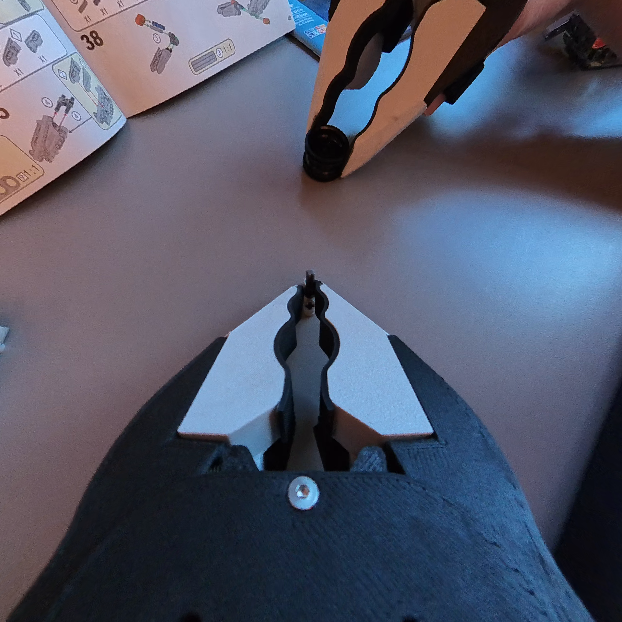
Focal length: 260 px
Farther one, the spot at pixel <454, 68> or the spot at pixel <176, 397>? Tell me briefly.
It's the spot at pixel <454, 68>.
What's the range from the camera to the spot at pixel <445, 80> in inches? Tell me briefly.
Its depth is about 5.6 inches.
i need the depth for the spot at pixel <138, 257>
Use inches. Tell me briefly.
6.8 inches, roughly.
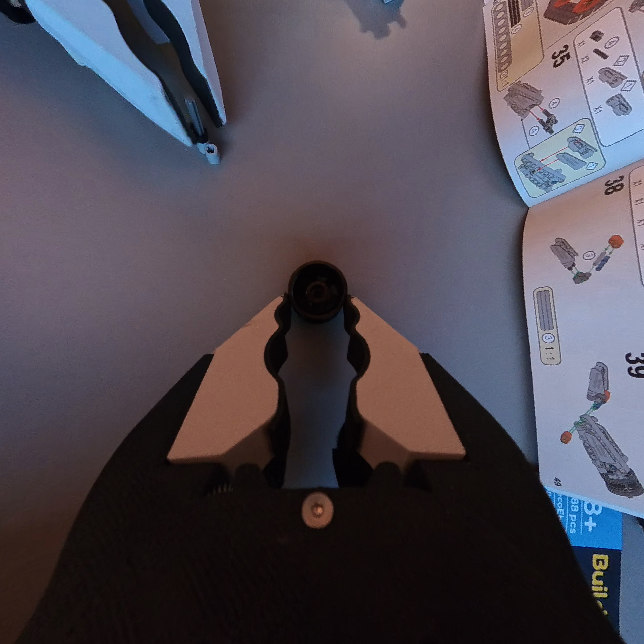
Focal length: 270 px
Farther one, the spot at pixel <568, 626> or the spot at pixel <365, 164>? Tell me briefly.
It's the spot at pixel <365, 164>.
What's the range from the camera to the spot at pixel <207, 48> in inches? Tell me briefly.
Its depth is about 5.3 inches.
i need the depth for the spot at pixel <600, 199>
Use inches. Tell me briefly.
6.1 inches, roughly.
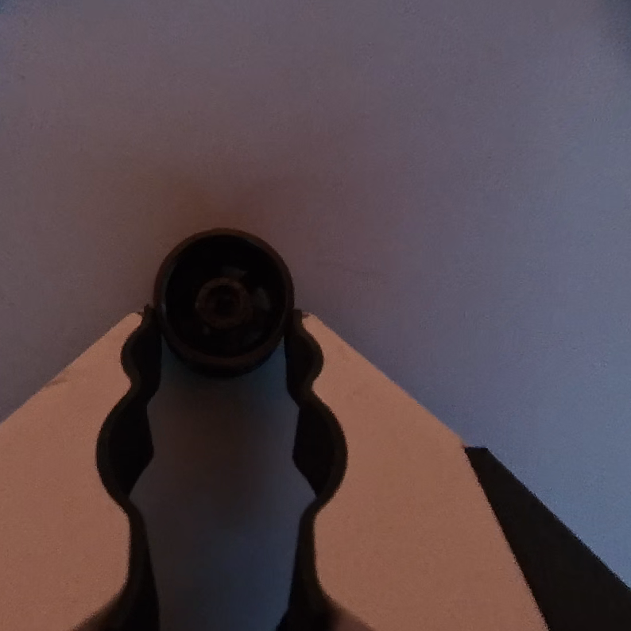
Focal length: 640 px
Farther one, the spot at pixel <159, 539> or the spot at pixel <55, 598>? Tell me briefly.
It's the spot at pixel <159, 539>.
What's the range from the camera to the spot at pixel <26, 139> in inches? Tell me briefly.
Its depth is about 6.0 inches.
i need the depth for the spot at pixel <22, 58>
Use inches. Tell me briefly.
6.2 inches, roughly.
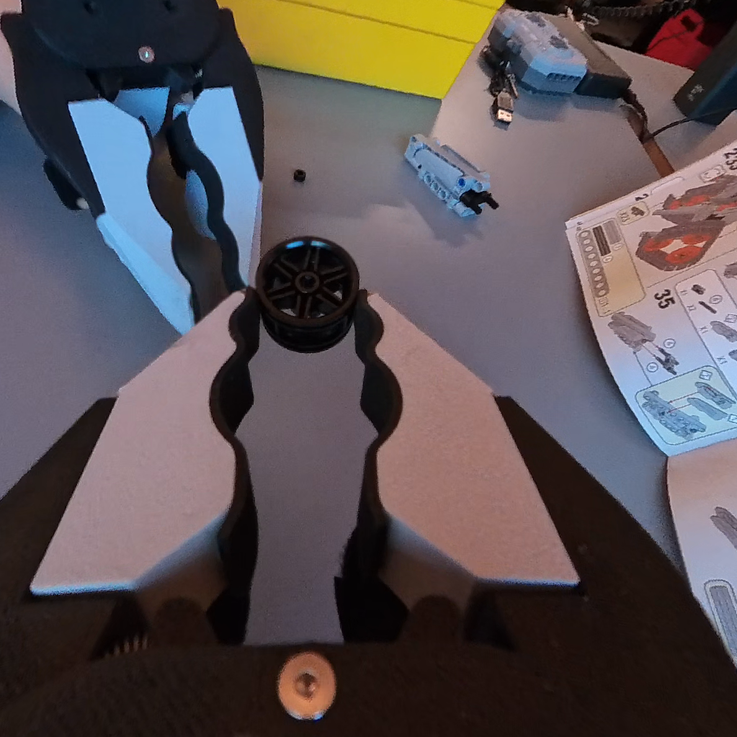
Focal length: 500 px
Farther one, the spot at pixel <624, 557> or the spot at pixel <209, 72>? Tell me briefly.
It's the spot at pixel <209, 72>.
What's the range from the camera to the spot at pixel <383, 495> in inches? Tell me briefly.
Its depth is about 3.0 inches.
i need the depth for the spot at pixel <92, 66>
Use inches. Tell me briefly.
6.5 inches, roughly.
